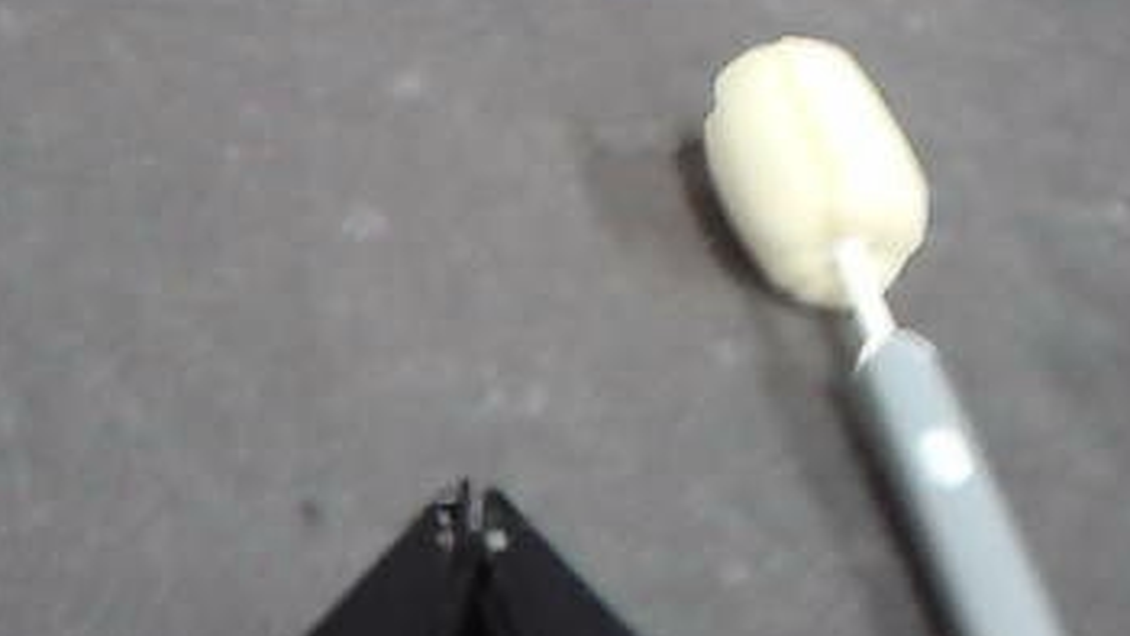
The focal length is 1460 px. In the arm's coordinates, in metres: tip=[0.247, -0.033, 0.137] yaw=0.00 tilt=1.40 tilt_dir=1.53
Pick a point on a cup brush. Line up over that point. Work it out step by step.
Cup brush: at (883, 372)
Spot straight below the gripper: below the image
Gap right in the image ≈ 0.126 m
Gap up in the image ≈ 0.192 m
Image right, in the arm's axes = (cos(yaw), sin(yaw)) = (cos(0.00), sin(0.00)) = (1.000, 0.000)
Image up, in the arm's axes = (-sin(yaw), cos(yaw)) = (0.000, 1.000)
Move = gap right · image right + gap up · image up = 0.126 · (1.000, 0.000) + 0.192 · (0.000, 1.000) = (0.126, 0.192) m
Target = tip + move = (0.247, -0.033) + (0.126, 0.192) = (0.373, 0.159) m
Distance to move = √(0.126² + 0.192²) = 0.230 m
Already lined up (within 0.02 m)? 0.230 ≥ 0.02, so no
